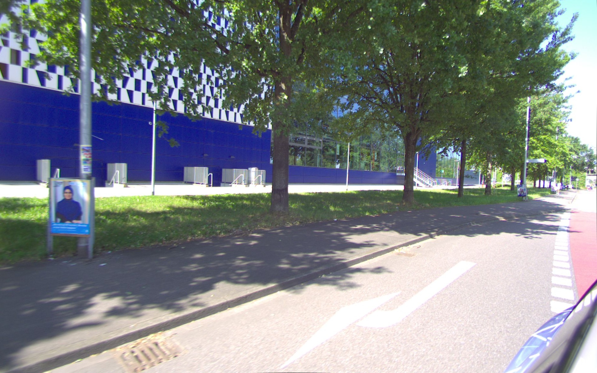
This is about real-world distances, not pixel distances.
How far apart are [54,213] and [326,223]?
6697 millimetres

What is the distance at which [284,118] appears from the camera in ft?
30.2

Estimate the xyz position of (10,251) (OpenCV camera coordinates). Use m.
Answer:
(-4.62, 1.07, 5.02)

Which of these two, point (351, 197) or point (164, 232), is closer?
point (164, 232)

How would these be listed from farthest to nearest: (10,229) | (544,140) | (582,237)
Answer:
(544,140)
(582,237)
(10,229)

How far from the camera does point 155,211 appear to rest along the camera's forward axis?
9.90 metres

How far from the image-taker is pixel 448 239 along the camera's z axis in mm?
8338

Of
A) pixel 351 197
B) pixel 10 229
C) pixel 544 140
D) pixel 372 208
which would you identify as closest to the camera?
pixel 10 229

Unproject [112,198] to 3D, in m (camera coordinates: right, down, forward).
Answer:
(-6.62, 0.55, 11.25)

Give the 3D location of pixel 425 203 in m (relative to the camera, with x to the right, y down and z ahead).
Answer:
(7.58, 1.13, 17.89)

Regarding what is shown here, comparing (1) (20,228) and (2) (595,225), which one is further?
(2) (595,225)

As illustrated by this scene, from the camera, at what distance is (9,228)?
21.7 ft

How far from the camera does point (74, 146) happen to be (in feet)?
56.6

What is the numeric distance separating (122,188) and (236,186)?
818 centimetres

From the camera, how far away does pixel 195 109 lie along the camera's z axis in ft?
24.7

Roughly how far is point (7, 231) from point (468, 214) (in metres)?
15.4

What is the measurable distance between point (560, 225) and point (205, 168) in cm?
2049

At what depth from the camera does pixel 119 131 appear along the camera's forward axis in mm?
18887

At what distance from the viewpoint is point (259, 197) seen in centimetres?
1530

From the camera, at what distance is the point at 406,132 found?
15845mm

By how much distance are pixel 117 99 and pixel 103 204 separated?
3.94 metres

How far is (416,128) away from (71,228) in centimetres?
1577

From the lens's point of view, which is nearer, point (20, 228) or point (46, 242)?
point (46, 242)
